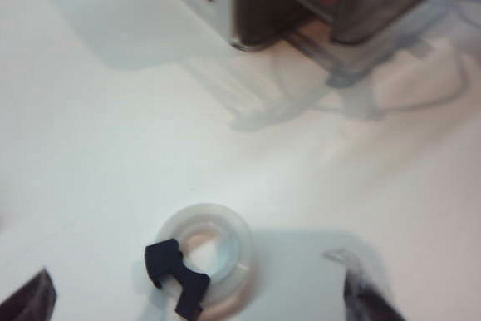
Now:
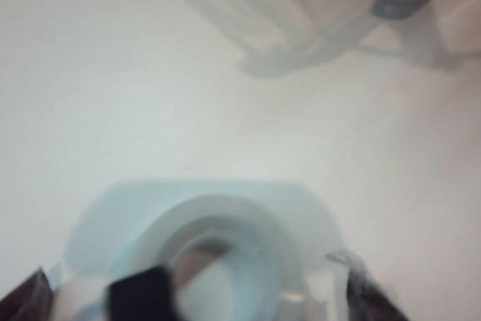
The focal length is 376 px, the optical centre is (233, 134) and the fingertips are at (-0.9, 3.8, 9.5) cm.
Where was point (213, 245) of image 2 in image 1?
[206, 231]
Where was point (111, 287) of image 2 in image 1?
[147, 247]
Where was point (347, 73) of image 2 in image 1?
[303, 127]
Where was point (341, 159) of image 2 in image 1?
[294, 183]
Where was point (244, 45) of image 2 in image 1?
[234, 111]
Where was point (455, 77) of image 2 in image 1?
[382, 125]
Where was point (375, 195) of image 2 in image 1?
[314, 205]
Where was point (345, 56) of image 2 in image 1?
[304, 115]
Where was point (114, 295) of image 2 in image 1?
[148, 251]
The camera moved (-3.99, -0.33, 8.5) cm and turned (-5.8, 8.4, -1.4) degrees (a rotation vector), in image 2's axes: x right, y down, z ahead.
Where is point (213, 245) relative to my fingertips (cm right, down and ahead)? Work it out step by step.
In image 1: (206, 231)
Lens distortion: small
Corrected for the turn = (206, 231) rotated by (5.8, -8.4, 1.4) degrees = (149, 192)
Parallax in x = 149 − 213 = -64 px
Pixels from centre = 149 − 233 = -84 px
Depth = (focal length × move right − pixels from centre × move ahead) ÷ parallax = (376 × (-3.99) − (-84) × 8.5) ÷ (-64) = (-1500.24 − (-714)) ÷ (-64) = -786.24 ÷ (-64) = 12.3 cm
Right of the camera = (x − centre x) × depth ÷ focal length = (213 − 233) × 12.3 ÷ 376 = -0.7 cm
Down from the camera = (y − centre y) × depth ÷ focal length = (245 − 134) × 12.3 ÷ 376 = 3.6 cm
From the fingertips = (right, down, depth) − fingertips = (-0.7, 3.6, 12.3) − (-0.9, 3.8, 9.5) = (0.2, -0.2, 2.8) cm
Is that point where the fingertips would close? no
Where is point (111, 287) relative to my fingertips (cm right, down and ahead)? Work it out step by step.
In image 1: (147, 247)
Lens distortion: small
Corrected for the turn = (147, 247) rotated by (5.8, -8.4, 1.4) degrees = (87, 208)
Parallax in y = 208 − 287 = -79 px
Pixels from centre = 208 − 134 = 74 px
Depth = (focal length × move down − pixels from centre × move ahead) ÷ parallax = (376 × (-0.33) − 74 × 8.5) ÷ (-79) = (-124.08 − 629) ÷ (-79) = -753.08 ÷ (-79) = 9.5 cm
Right of the camera = (x − centre x) × depth ÷ focal length = (111 − 233) × 9.5 ÷ 376 = -3.1 cm
Down from the camera = (y − centre y) × depth ÷ focal length = (287 − 134) × 9.5 ÷ 376 = 3.9 cm
From the fingertips = (right, down, depth) − fingertips = (-3.1, 3.9, 9.5) − (-0.9, 3.8, 9.5) = (-2.2, 0.1, 0.0) cm
Is that point where the fingertips would close? maybe
